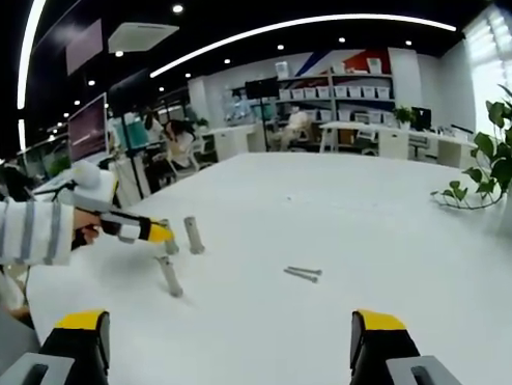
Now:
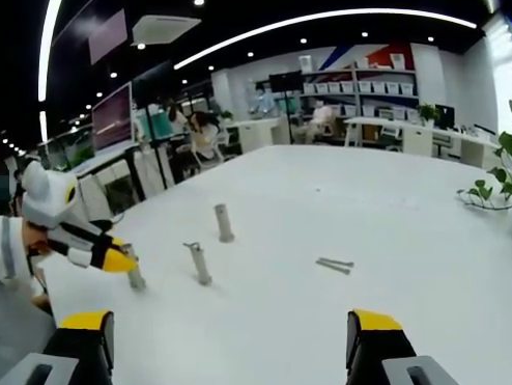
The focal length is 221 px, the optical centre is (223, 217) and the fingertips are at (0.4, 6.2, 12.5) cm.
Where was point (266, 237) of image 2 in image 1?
[236, 247]
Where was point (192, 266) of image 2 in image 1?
[162, 278]
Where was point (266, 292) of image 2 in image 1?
[235, 302]
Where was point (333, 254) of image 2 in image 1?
[301, 263]
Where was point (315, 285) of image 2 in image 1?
[284, 295]
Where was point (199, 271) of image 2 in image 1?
[169, 283]
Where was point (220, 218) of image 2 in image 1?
[189, 230]
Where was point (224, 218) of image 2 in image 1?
[193, 230]
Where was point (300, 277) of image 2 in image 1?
[268, 287]
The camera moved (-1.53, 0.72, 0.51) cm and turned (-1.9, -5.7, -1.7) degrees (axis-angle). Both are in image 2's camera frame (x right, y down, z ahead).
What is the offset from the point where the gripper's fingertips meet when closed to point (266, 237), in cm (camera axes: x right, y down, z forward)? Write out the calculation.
In image 1: (236, 247)
Lens distortion: small
With the camera's turn undone = (236, 247) rotated by (1.9, 5.7, 1.7) degrees = (257, 241)
Shift in x = 257 − 266 = -9 px, too small to triangulate
Depth by eye ≈ 37.2 cm
Right of the camera ≈ 7.5 cm
Down from the camera ≈ 3.3 cm
Offset = (right, down, depth) − fingertips = (7.5, 3.3, 37.2) − (0.4, 6.2, 12.5) = (7.1, -2.9, 24.7) cm
Is that point where the fingertips would close? no
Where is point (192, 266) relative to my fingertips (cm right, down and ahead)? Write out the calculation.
In image 1: (162, 278)
Lens distortion: small
With the camera's turn undone = (162, 278) rotated by (1.9, 5.7, 1.7) degrees = (184, 267)
Shift in x = 184 − 192 = -8 px, too small to triangulate
Depth by eye ≈ 34.0 cm
Right of the camera ≈ -4.9 cm
Down from the camera ≈ 7.7 cm
Offset = (right, down, depth) − fingertips = (-4.9, 7.7, 34.0) − (0.4, 6.2, 12.5) = (-5.3, 1.5, 21.5) cm
Is that point where the fingertips would close? no
